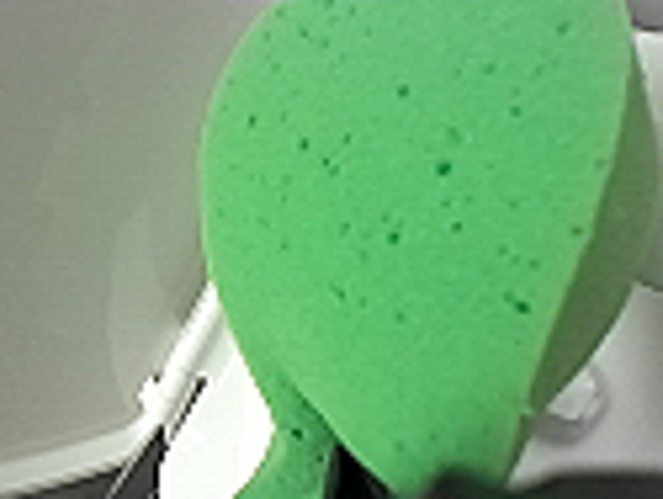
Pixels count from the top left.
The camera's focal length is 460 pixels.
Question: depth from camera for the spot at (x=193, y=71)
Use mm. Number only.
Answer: 220

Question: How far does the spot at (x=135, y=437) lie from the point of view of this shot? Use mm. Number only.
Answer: 289

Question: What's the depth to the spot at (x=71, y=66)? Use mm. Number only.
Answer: 193

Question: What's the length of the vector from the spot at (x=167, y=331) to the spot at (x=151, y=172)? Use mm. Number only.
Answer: 101

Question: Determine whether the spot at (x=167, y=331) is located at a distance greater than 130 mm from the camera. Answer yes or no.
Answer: yes

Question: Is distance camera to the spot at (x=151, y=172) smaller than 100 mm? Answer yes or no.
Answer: no

